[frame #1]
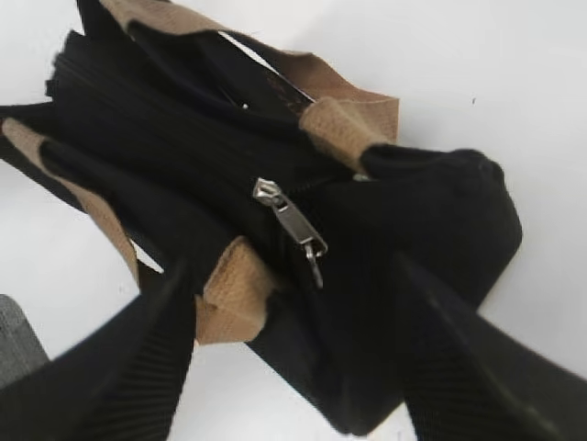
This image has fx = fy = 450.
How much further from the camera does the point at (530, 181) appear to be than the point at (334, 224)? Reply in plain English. The point at (530, 181) is 3.6 in farther back.
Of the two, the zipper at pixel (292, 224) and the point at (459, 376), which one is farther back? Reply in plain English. My answer is the zipper at pixel (292, 224).
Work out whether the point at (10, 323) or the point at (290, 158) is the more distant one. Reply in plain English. The point at (10, 323) is more distant.
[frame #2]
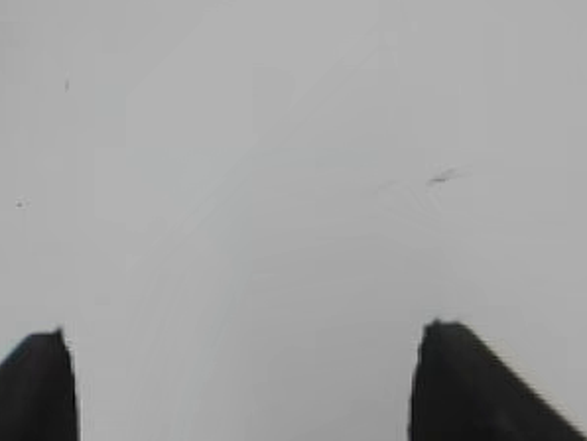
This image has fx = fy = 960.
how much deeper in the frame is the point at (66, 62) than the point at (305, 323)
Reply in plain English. by 2.6 in
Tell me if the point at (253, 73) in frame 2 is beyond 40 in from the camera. no
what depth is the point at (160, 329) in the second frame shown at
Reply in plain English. Approximately 14.1 in.
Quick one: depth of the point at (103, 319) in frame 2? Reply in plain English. I'd say 14.2 in.
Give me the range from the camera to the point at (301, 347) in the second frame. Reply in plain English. Estimated at 14.0 in.
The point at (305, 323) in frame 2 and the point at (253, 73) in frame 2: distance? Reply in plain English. approx 4.8 in
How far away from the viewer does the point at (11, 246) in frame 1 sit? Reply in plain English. 17.6 in, roughly.
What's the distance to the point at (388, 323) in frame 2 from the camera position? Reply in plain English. Roughly 14.2 in.
